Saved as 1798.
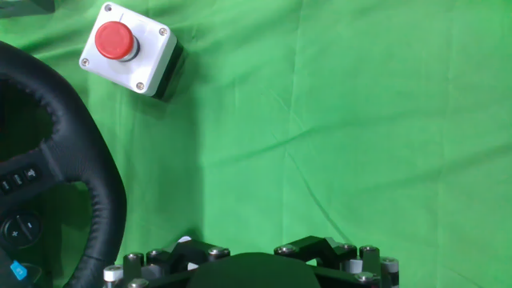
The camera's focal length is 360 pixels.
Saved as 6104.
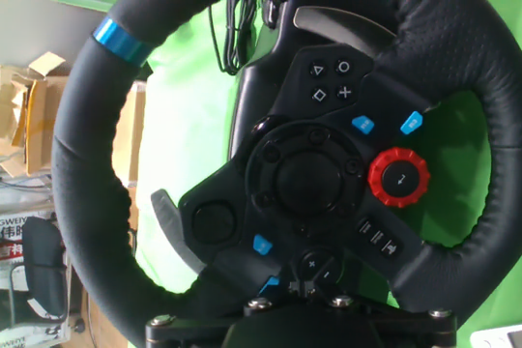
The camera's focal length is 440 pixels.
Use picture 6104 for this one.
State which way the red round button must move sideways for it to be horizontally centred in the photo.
left
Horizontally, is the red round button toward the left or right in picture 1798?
left
